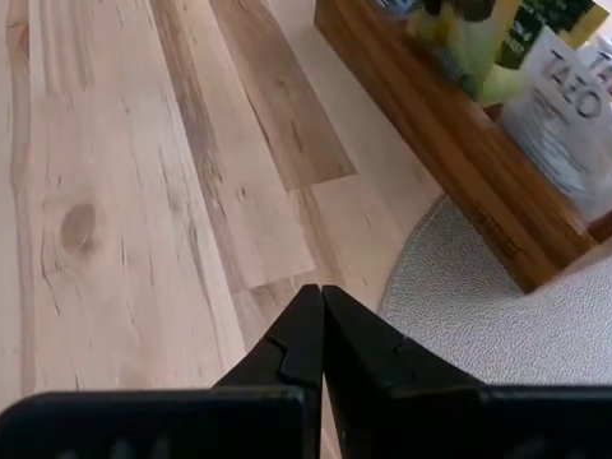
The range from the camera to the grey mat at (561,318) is 20 cm.
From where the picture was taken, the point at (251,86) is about 27 cm away.
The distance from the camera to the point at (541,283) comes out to 20 cm.
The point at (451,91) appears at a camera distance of 22 cm.
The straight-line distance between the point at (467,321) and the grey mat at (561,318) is 5 cm.
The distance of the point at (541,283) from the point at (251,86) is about 20 cm.
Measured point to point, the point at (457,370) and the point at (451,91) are 19 cm apart.
